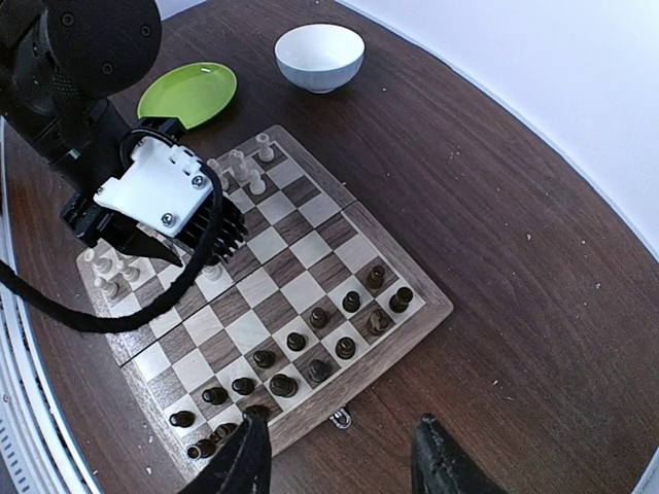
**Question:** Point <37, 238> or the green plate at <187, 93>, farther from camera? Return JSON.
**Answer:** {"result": "green plate at <187, 93>"}

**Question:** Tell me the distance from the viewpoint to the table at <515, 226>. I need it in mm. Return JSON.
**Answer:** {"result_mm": 370}

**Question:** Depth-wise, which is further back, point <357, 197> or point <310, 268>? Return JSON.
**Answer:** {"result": "point <357, 197>"}

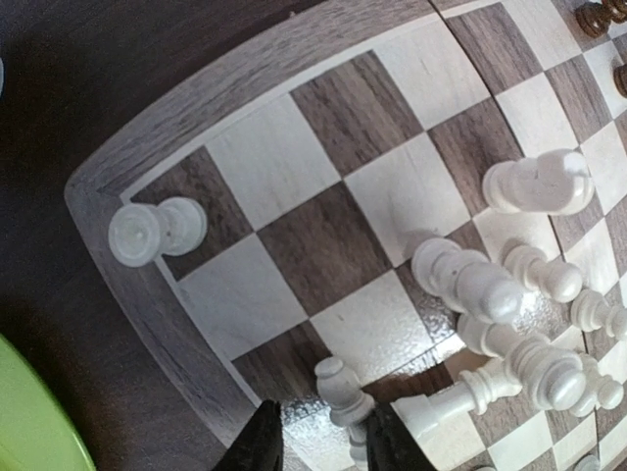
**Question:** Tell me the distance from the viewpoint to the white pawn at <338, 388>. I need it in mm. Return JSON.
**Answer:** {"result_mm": 95}

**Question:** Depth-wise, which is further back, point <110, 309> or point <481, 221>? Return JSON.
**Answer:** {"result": "point <110, 309>"}

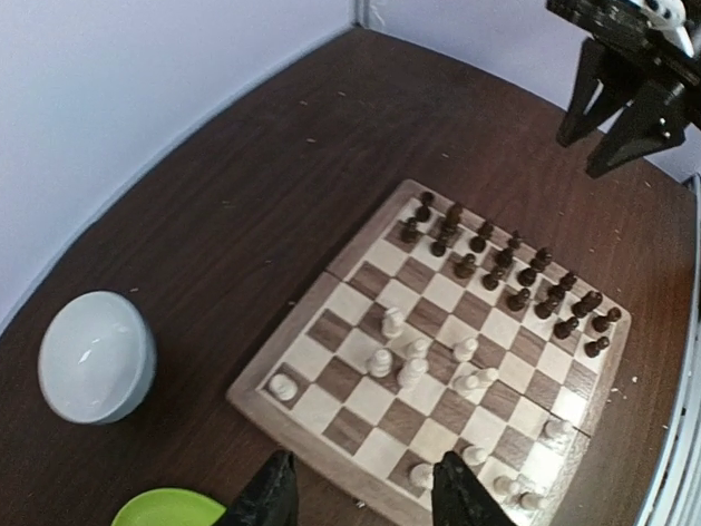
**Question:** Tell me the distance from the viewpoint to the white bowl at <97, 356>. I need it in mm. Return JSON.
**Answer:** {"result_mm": 297}

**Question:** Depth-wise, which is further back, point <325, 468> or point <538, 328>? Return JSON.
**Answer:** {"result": "point <538, 328>"}

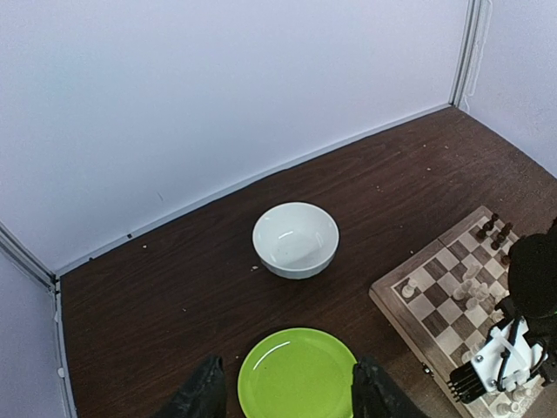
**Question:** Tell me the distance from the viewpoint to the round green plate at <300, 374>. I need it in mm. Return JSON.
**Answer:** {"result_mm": 331}

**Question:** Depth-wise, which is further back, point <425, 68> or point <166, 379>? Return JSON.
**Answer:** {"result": "point <425, 68>"}

